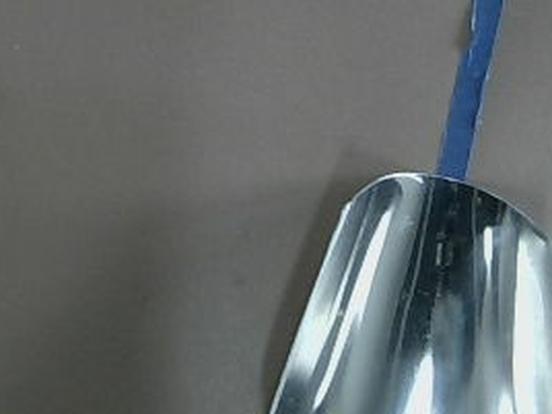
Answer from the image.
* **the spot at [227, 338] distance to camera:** 33.2 cm
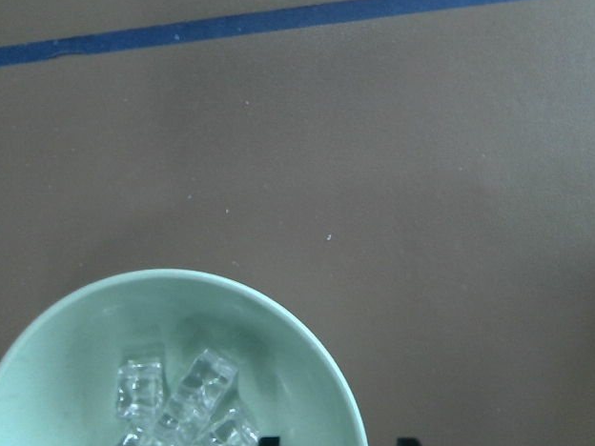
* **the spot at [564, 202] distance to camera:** 19.5 cm
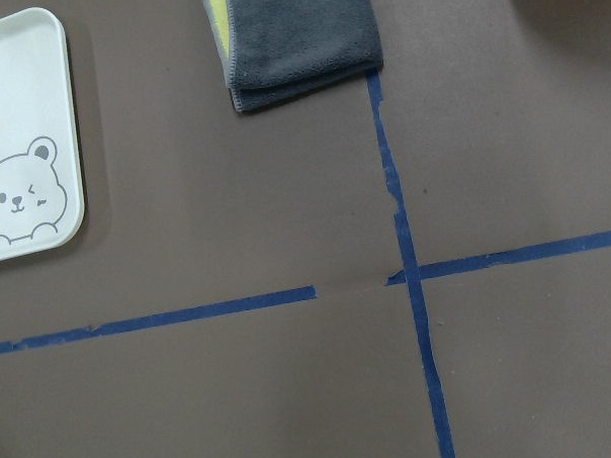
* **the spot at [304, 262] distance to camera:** 35.6 cm
